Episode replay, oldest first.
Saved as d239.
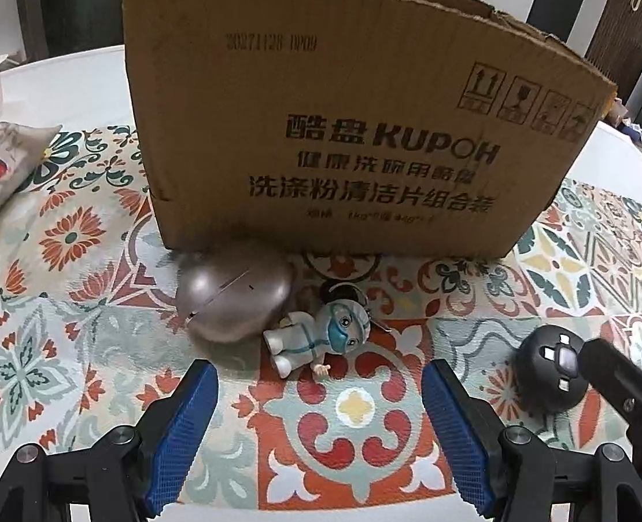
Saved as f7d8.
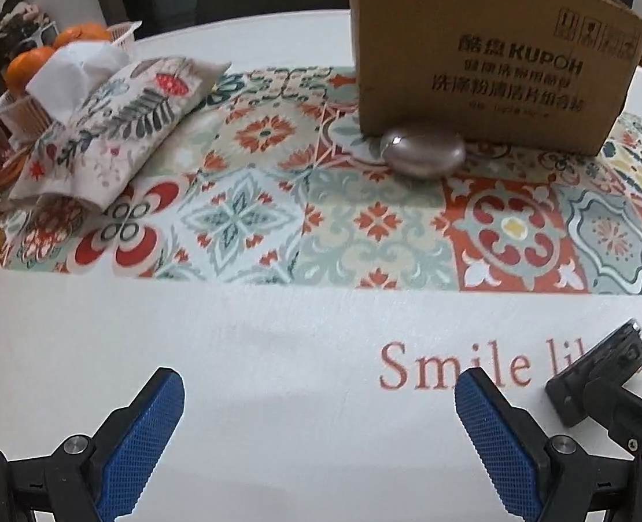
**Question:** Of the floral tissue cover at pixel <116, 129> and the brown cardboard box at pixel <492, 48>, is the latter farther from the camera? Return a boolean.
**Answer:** false

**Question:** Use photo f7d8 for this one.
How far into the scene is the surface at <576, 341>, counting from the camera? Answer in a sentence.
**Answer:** The estimated depth of the surface at <576, 341> from the camera is 0.160 m.

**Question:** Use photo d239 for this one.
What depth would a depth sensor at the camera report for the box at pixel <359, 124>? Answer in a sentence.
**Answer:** Looking through the camera, the box at pixel <359, 124> is about 0.141 m away.

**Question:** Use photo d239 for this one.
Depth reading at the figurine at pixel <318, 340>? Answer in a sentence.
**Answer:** In camera coordinates, the figurine at pixel <318, 340> has a depth of 0.159 m.

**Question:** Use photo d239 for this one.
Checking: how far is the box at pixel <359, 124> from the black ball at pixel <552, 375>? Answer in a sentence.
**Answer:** The box at pixel <359, 124> and the black ball at pixel <552, 375> are 0.162 m apart.

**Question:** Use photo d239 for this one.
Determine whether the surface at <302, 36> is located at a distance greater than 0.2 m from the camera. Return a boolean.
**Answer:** false

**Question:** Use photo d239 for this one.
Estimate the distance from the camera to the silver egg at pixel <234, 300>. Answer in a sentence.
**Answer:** The distance between the camera and the silver egg at pixel <234, 300> comes out to 0.160 m.

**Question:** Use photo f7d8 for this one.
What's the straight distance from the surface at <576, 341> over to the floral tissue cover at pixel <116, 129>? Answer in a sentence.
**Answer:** A straight line from the surface at <576, 341> to the floral tissue cover at pixel <116, 129> would be 0.351 m long.

